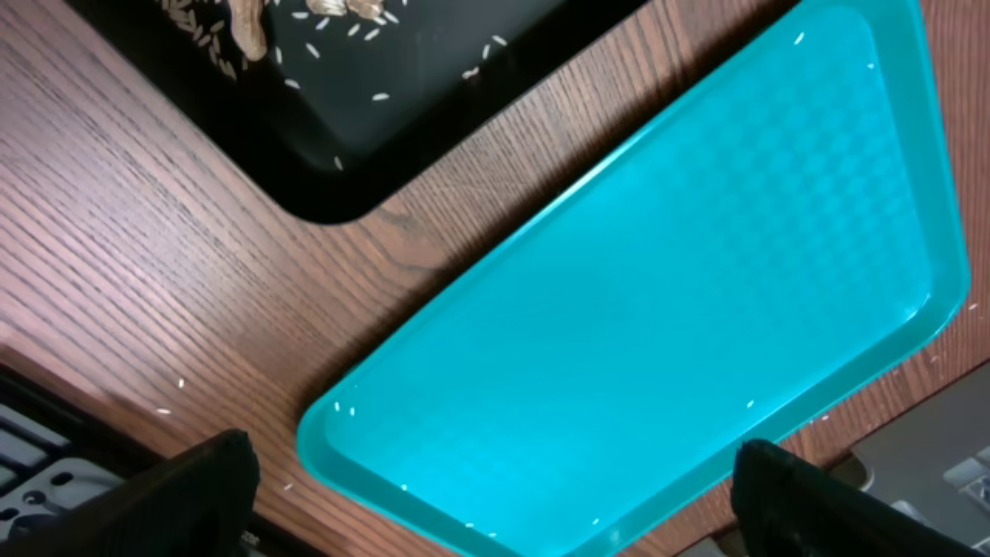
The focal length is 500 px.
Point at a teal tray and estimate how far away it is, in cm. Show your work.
Position in the image: (737, 271)
Endpoints: (413, 528), (938, 114)
Size in pixels = sqrt((938 - 413)^2 + (528 - 114)^2) = 669 px
Actual size: about 41.2 cm
Depth = focal length * actual size / size in pixels = 500 * 41.2 / 669 = 30.8 cm
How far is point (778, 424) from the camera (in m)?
0.40
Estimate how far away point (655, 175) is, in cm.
27.3
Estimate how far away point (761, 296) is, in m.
0.34
